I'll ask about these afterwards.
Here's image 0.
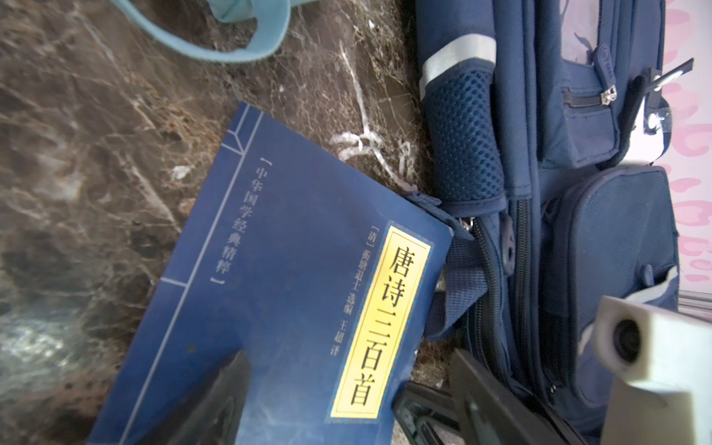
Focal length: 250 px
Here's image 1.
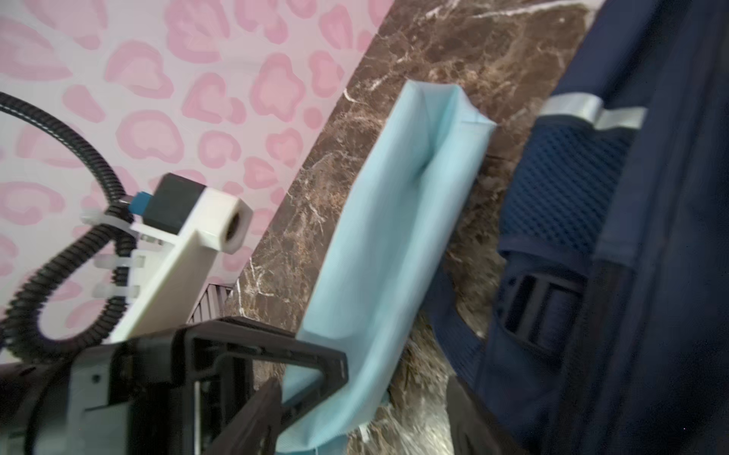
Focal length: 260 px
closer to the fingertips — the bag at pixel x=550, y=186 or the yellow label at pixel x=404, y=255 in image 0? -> the yellow label
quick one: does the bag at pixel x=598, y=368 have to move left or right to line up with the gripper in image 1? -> left
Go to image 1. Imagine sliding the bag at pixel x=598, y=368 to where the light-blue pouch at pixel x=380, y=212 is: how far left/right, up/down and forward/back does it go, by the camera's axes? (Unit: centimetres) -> 6.7 cm left; 5.1 cm up; 5.5 cm forward
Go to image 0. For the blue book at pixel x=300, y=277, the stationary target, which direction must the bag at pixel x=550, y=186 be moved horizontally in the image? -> left
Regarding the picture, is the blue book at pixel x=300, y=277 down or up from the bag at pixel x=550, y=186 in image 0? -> down
